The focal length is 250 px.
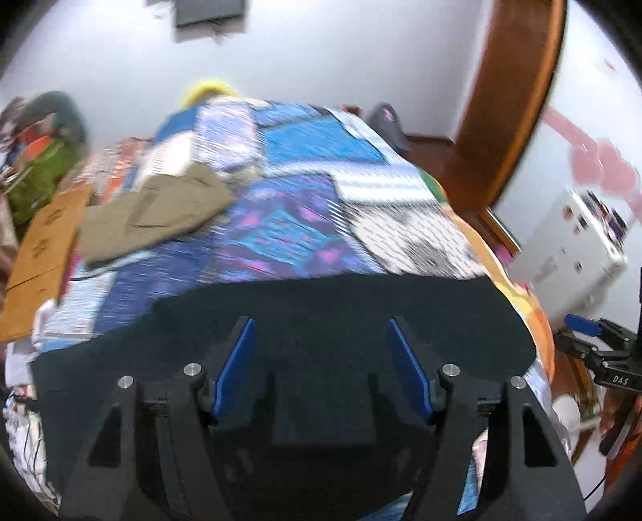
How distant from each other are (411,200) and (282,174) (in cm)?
25.9

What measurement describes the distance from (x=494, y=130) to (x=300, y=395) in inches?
90.05

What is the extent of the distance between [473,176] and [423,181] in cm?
168.8

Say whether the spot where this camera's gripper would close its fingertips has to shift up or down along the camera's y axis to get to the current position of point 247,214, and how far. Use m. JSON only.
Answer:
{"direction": "up", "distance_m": 0.102}

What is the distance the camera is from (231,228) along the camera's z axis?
0.33 metres

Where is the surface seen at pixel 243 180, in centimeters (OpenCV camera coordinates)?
(-14.6, -14.6, 42.4)

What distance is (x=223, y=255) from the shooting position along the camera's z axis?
28.9cm

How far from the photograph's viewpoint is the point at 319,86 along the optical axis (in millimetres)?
1371

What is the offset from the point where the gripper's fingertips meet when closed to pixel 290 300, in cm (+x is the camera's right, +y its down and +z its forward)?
(-2.9, 0.3, 9.3)

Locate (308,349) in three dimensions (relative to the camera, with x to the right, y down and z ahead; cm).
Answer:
(-1.2, 7.4, 19.3)

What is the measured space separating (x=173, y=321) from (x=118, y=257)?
246mm

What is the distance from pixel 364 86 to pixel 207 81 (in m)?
1.08

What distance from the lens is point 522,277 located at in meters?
0.82

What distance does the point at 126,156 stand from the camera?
0.68 metres

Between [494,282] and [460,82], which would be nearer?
[494,282]

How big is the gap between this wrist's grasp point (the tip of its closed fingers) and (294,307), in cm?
9.3

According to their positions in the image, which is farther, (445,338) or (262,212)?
(262,212)

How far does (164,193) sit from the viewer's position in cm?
38.6

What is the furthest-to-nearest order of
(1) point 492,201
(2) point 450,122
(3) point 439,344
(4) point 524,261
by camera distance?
(2) point 450,122
(1) point 492,201
(4) point 524,261
(3) point 439,344

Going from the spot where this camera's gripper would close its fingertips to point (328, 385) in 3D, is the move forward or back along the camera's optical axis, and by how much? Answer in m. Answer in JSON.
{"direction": "forward", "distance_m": 0.039}

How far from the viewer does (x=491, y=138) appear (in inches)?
60.47

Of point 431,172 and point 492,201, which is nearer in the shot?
point 492,201

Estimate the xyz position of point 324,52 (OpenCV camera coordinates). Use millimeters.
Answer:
(13, -1328, 1170)

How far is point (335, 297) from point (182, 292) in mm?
155

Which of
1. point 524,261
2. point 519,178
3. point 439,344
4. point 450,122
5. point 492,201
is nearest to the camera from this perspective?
point 439,344

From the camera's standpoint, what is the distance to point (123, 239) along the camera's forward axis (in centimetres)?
32.1

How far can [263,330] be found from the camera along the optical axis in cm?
20.1
